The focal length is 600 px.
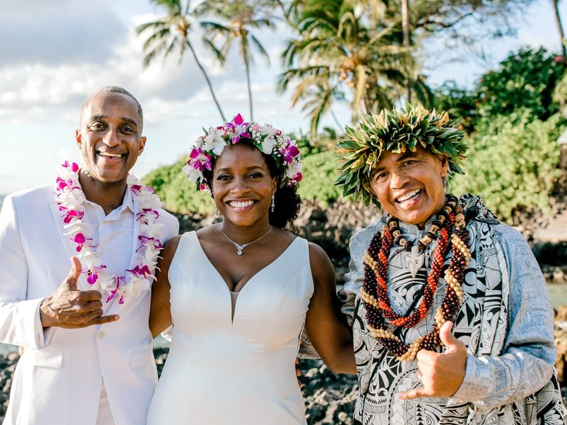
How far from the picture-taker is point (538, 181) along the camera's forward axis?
19.6 metres

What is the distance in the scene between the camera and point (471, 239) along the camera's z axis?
8.67ft

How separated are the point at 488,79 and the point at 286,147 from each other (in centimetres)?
2166

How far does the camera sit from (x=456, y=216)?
2.70 meters

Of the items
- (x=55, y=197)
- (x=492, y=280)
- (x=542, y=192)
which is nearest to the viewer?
(x=492, y=280)

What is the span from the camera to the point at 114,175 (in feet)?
10.2

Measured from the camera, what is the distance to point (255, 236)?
3.39 meters

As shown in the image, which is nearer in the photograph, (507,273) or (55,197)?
(507,273)

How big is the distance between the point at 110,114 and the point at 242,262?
1061mm

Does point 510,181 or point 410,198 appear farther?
point 510,181

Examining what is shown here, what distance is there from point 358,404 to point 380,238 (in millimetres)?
794

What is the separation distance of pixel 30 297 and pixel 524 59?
75.4 ft

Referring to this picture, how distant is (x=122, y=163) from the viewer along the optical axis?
312 centimetres

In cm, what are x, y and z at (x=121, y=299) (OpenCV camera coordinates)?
(-81, 43, 295)

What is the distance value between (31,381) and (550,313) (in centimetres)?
238

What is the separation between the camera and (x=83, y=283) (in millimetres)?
2932

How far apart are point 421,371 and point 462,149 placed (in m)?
1.09

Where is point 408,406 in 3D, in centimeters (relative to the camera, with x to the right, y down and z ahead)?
(53, 83, 261)

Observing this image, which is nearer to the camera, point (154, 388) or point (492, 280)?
point (492, 280)

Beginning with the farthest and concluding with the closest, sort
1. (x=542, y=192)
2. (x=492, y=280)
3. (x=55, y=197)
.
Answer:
(x=542, y=192)
(x=55, y=197)
(x=492, y=280)

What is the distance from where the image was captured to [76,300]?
2587 mm

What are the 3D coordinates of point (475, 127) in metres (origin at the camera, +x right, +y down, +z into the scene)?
(7.25, -3.24, 23.11)

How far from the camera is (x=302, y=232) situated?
21.1 metres
